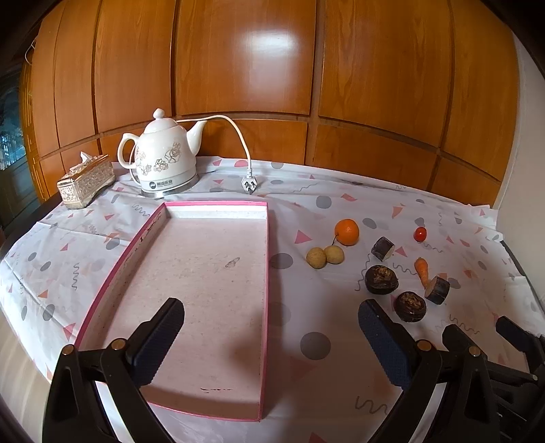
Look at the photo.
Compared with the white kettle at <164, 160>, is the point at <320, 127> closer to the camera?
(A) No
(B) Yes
A

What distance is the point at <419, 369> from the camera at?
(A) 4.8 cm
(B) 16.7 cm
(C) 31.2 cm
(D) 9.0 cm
A

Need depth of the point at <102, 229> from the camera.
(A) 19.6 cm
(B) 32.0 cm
B

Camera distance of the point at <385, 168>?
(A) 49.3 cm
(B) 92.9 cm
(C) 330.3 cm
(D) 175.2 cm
A

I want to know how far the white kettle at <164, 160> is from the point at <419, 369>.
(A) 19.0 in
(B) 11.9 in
A

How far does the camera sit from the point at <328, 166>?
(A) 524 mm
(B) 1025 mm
A

